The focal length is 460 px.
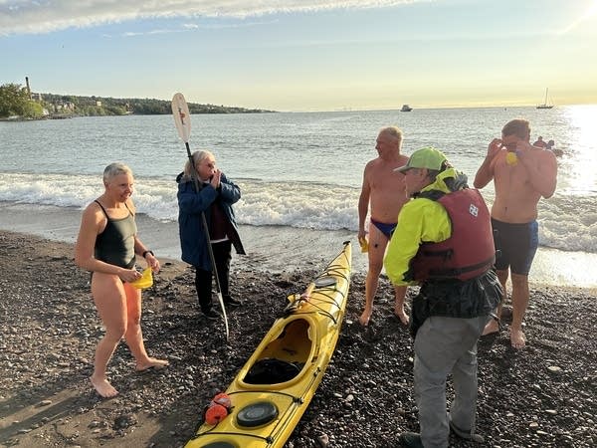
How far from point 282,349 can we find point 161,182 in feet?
45.0

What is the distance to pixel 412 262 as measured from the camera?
2.82 m

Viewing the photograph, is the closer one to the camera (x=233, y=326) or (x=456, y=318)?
(x=456, y=318)

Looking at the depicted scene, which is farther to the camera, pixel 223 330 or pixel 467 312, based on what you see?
pixel 223 330

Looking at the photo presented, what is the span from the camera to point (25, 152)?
107 ft

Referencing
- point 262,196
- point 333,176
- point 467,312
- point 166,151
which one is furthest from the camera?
point 166,151

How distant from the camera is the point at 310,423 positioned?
359 centimetres

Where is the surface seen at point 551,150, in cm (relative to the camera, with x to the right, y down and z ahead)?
(235, -68, 426)

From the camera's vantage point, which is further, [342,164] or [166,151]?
[166,151]

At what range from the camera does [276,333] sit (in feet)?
14.2

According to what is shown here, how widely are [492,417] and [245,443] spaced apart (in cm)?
203

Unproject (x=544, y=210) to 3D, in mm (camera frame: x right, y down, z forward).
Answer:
(5393, -294, 10047)

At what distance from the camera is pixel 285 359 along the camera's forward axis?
4.42m

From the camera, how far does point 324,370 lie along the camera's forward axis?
13.1 feet

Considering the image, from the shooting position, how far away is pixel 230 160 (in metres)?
25.6

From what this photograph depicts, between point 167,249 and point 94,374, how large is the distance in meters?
5.09

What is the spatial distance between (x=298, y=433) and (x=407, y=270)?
63.6 inches

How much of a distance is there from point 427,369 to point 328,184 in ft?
43.1

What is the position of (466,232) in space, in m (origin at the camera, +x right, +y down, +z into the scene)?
(1.00, 0.05, 2.72)

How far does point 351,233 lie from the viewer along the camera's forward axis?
32.1 ft

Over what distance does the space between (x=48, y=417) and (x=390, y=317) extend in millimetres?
3573

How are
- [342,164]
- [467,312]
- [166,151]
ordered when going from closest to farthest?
[467,312], [342,164], [166,151]
